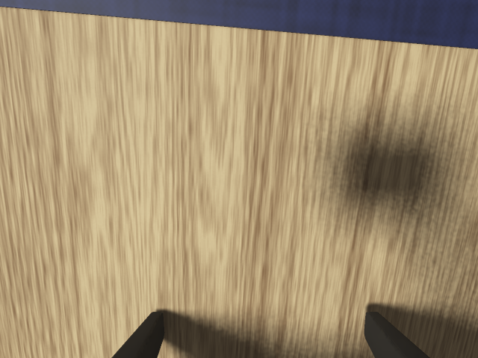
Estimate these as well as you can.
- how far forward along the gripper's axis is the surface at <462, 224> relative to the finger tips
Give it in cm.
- around 0.8 centimeters
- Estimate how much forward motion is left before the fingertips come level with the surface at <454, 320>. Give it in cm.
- around 0.9 centimeters
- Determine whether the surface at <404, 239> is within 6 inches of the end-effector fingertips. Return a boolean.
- true
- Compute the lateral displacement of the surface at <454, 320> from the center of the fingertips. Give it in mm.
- right 82 millimeters
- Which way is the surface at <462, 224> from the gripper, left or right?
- right
